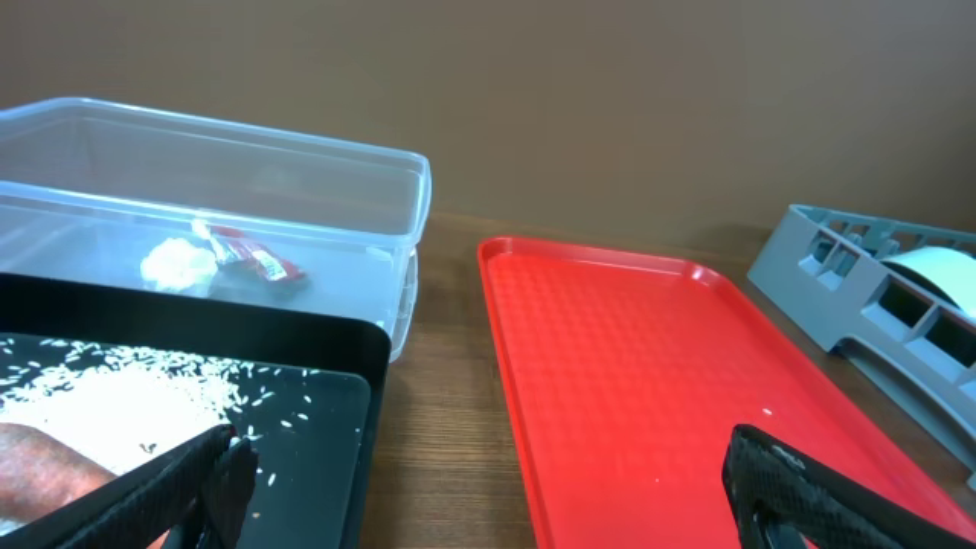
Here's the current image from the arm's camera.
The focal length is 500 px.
- What's the straight-line gap from fingertip to the black tray seen at (52, 307), in centimetres?
- 34.7 centimetres
- What is the depth gap between the gripper fingertips and the red tray seen at (648, 360), along the approach direction only, in centimetres?
- 27.8 centimetres
- what sideways move puts the gripper in line with the red tray seen at (648, 360), in centimetres?
- Right: 13.7 centimetres
